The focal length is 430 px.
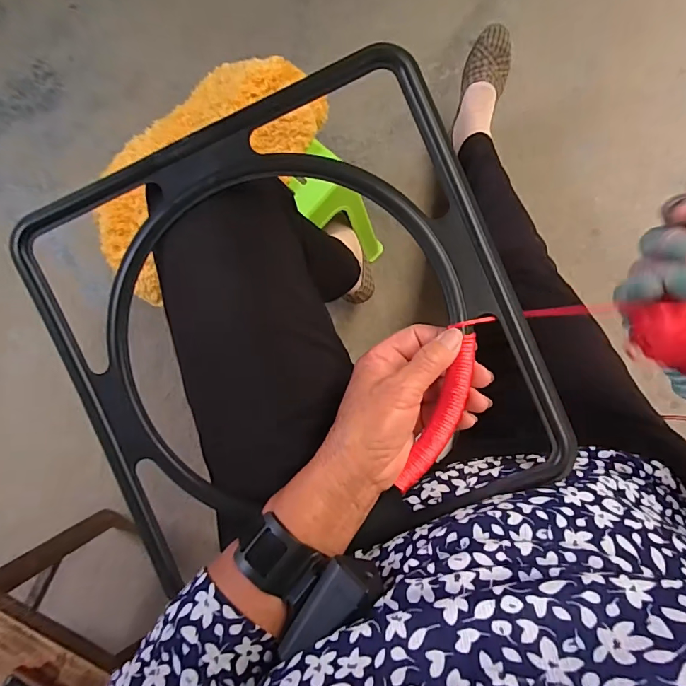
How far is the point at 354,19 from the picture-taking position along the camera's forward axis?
3.472ft

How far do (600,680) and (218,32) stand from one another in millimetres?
1330

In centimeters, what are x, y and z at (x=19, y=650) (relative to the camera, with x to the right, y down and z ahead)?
(-40.5, 39.0, 54.1)

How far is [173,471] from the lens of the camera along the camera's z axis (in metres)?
0.349

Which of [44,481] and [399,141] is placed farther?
[44,481]

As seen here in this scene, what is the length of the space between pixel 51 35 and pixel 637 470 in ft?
5.041

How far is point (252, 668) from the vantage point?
0.253m

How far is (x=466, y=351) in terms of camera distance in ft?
0.980

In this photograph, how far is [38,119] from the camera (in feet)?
3.665

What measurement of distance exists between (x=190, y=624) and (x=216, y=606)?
1.7 cm

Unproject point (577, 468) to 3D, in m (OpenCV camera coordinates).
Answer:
(0.168, 0.090, 0.290)

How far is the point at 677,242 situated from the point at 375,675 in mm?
296

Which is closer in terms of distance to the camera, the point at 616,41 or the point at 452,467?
the point at 452,467

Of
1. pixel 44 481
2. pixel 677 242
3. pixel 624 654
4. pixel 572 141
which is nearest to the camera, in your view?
pixel 624 654

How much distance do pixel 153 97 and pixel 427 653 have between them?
1241mm

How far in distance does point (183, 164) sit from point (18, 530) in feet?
4.471

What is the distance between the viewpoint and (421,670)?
7.16 inches

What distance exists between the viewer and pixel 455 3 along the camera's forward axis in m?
1.044

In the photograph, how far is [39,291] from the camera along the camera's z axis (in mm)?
347

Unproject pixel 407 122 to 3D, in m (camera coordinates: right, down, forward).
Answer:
(0.145, -0.475, 0.957)

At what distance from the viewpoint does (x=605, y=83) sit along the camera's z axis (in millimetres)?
938

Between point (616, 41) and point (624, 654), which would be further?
point (616, 41)

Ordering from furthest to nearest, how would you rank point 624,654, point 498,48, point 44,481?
point 44,481 → point 498,48 → point 624,654
